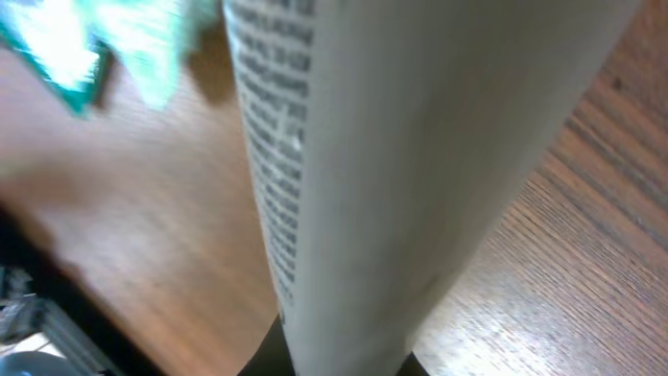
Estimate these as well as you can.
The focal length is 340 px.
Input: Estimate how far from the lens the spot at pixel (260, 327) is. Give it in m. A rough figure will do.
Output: 0.22 m.
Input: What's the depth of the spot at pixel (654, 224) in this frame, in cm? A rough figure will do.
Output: 12 cm.
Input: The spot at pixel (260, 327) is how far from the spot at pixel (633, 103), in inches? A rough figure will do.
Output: 9 in.
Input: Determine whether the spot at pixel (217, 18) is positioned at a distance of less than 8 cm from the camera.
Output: No.
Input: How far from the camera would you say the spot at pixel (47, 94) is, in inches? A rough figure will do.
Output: 9 in.
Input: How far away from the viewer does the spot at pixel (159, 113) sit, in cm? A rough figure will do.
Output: 20 cm.
